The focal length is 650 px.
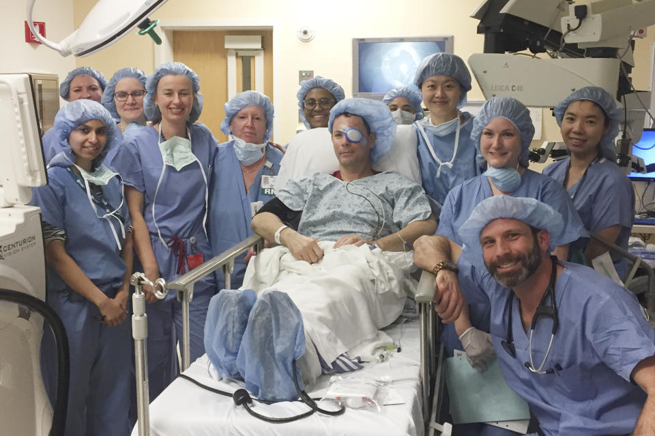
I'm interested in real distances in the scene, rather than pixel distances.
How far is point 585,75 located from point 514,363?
45.6 inches

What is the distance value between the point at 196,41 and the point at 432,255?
3968 millimetres

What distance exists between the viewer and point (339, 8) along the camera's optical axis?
5102 mm

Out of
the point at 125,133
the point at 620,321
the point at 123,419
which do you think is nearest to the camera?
the point at 620,321

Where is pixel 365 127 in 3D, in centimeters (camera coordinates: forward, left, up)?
(261, -15, 36)

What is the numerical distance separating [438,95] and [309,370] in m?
1.34

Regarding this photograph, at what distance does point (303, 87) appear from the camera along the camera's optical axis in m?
3.20

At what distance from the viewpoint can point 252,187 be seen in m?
2.85

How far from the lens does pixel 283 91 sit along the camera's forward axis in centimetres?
524

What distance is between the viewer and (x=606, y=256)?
2.44 m

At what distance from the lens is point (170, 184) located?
2.65 meters

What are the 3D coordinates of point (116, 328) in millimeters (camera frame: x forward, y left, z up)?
(2432, 786, -413)

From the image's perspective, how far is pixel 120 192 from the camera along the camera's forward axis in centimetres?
251

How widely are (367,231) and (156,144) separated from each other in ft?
3.13

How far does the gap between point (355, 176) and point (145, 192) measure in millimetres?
860

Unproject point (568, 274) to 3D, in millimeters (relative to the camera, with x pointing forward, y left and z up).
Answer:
(1782, -658, -154)

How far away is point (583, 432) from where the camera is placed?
5.57 ft

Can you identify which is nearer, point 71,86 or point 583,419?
point 583,419

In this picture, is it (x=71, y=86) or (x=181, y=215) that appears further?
(x=71, y=86)

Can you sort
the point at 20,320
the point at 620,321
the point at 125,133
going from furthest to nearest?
the point at 125,133 → the point at 20,320 → the point at 620,321

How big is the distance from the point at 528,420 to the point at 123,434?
4.78 ft

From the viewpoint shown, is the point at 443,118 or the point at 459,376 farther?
the point at 443,118

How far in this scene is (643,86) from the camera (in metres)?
4.86
